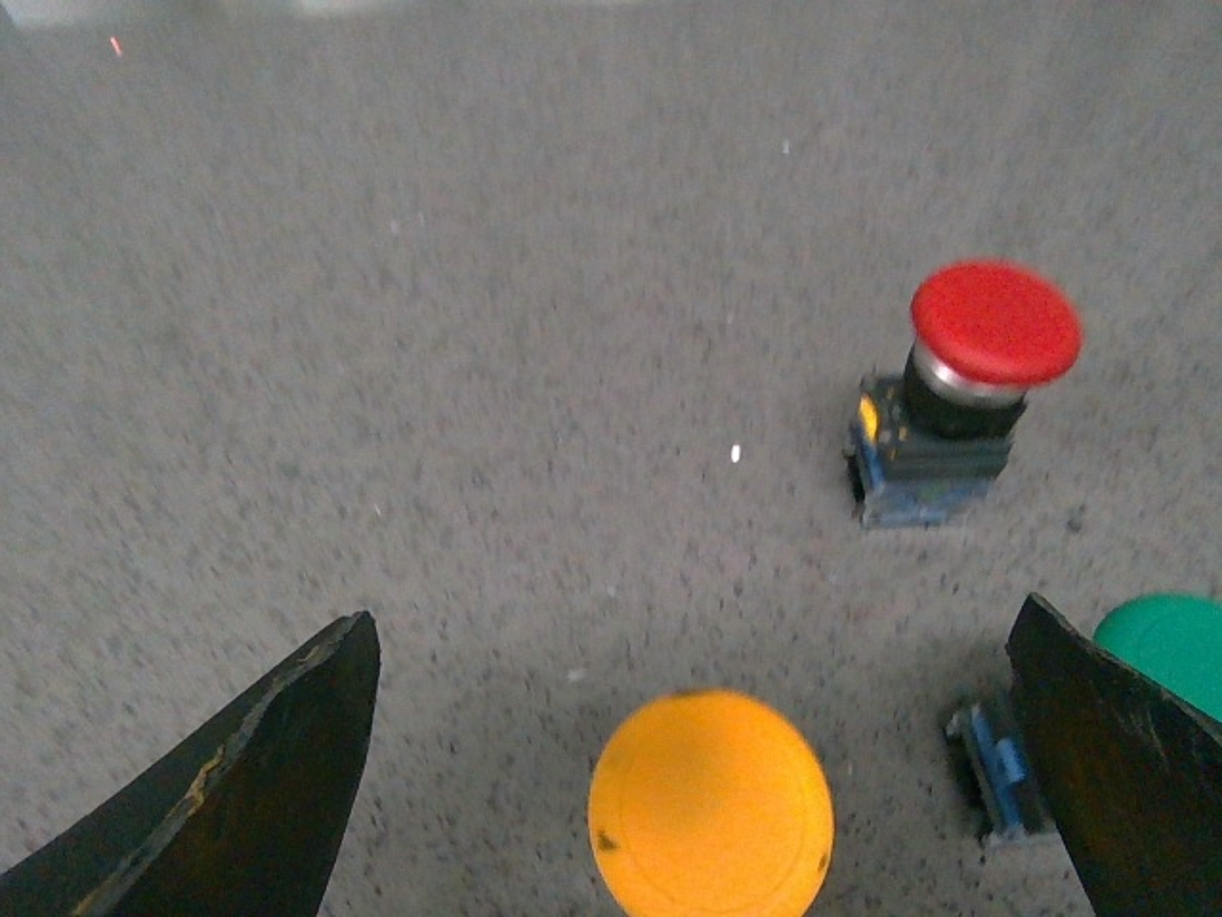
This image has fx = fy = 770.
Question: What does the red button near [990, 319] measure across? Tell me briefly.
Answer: 38 mm or so.

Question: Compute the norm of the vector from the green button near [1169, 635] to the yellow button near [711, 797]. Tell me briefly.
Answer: Approximately 88 mm.

